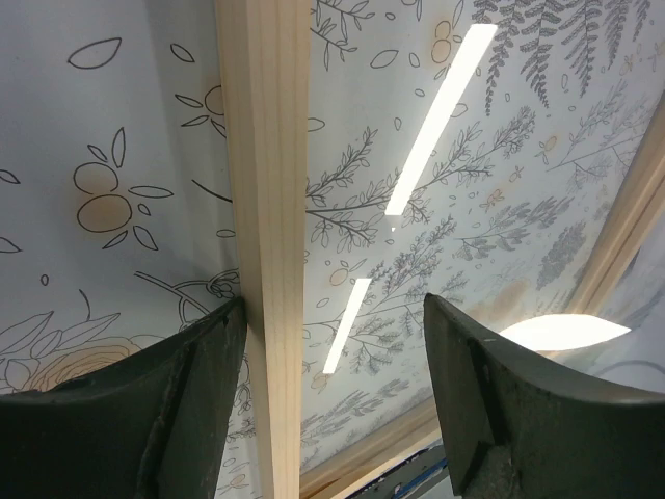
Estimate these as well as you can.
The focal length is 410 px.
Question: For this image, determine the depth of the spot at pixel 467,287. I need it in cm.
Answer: ~24.9 centimetres.

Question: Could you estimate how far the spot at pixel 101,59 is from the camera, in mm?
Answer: ~88 millimetres.

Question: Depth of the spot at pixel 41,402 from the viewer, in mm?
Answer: ~46 millimetres.

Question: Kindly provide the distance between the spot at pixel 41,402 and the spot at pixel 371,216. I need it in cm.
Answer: ~13.1 centimetres.

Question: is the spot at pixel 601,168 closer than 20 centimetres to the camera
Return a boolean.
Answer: False

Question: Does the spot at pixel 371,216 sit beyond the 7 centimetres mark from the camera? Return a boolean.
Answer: True

